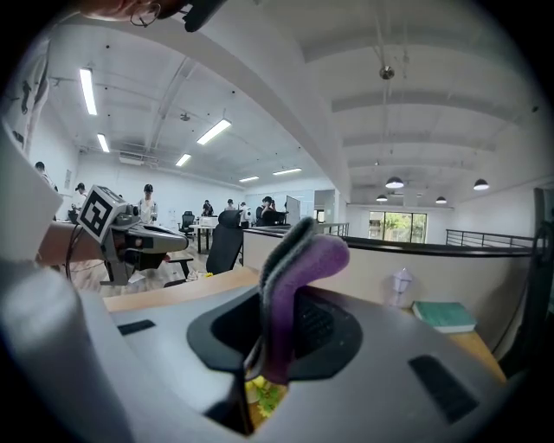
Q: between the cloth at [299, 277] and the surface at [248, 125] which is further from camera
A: The surface at [248, 125] is deeper.
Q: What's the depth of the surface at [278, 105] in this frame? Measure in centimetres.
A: Roughly 103.5 centimetres from the viewpoint.
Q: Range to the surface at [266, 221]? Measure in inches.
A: 58.5 inches or so.
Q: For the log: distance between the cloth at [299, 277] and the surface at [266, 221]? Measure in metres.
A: I get 1.415 metres.
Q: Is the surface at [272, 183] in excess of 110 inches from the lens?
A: Yes.
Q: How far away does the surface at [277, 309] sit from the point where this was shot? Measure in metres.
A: Roughly 0.076 metres.
